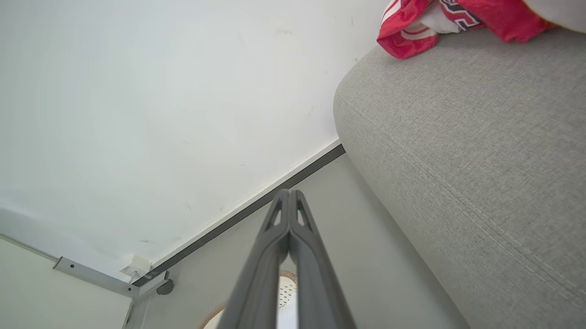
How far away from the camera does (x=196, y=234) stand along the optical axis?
92.5cm

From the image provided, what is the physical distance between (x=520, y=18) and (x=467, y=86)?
65 mm

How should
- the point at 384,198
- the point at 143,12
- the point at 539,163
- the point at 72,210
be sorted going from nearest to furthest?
the point at 539,163
the point at 384,198
the point at 143,12
the point at 72,210

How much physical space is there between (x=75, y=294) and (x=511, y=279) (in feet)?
3.64

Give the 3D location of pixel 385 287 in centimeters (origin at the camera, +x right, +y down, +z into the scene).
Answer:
(19.6, 22.2, 46.9)

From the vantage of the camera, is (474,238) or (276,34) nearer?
(474,238)

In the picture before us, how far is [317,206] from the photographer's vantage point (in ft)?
2.38

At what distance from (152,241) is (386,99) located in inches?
39.47

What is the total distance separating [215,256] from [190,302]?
0.18 m

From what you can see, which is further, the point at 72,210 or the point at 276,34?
the point at 72,210

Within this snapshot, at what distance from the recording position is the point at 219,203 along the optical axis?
33.66 inches

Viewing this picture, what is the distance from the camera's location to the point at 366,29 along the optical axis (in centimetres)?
58.5

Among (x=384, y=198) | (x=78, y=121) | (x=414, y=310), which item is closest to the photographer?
(x=384, y=198)

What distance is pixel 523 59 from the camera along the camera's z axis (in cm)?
18.1

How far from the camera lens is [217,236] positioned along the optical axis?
949 mm

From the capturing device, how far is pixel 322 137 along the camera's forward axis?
76.0cm

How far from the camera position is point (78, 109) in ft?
1.93

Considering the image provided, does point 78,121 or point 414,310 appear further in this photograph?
point 78,121

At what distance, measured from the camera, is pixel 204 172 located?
30.10 inches

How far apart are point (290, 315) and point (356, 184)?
405 mm

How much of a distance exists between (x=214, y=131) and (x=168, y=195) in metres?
0.31

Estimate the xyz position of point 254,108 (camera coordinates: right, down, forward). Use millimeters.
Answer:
(-112, -219, 665)

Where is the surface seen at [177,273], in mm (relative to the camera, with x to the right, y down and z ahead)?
(-488, 389, 952)
